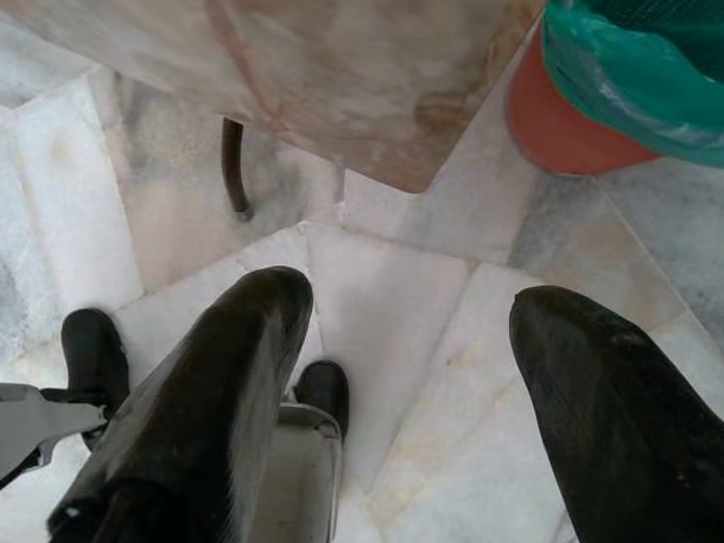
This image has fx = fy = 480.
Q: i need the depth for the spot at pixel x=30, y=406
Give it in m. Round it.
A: 0.47 m
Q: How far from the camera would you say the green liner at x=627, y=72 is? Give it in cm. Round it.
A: 37 cm
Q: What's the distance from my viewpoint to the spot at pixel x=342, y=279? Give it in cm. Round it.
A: 64 cm
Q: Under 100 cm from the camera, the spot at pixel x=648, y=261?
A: yes
